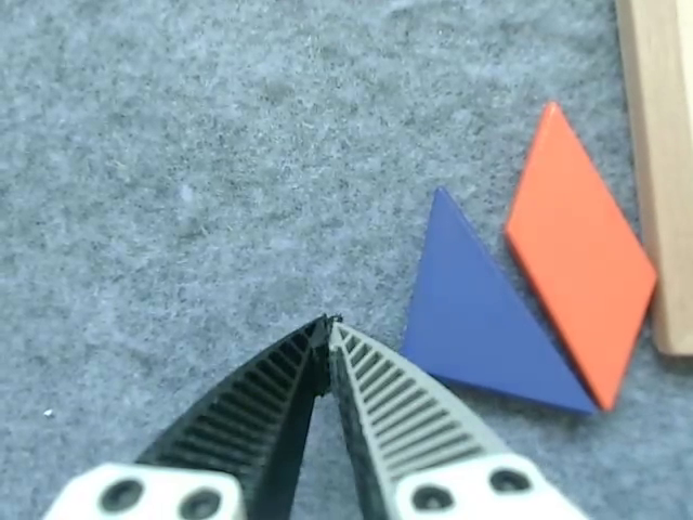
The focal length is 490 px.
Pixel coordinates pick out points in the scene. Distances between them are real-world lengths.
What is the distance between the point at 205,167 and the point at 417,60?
6.6cm

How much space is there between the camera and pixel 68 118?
0.146 meters

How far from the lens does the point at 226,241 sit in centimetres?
13.7

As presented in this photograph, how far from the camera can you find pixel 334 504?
12.9 cm

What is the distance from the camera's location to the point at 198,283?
137 millimetres

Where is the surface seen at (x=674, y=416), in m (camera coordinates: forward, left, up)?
(0.118, -0.079, -0.038)

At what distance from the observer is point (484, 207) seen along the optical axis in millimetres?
127

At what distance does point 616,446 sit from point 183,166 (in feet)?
0.443

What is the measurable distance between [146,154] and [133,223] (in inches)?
0.80

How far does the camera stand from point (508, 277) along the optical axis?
12.5 centimetres

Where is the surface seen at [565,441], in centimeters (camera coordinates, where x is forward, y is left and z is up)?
(12.1, -5.4, -4.5)

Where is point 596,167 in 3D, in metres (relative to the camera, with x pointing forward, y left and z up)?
(0.124, -0.063, 0.024)

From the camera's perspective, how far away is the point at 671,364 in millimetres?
119

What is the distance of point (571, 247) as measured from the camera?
0.115 metres

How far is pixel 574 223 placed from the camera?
0.379ft

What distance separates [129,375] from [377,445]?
87 mm

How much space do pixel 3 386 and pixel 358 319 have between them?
10.8cm

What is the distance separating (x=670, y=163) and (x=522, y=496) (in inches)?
3.46

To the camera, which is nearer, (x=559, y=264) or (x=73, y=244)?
(x=559, y=264)

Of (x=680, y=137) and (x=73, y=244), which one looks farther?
(x=73, y=244)
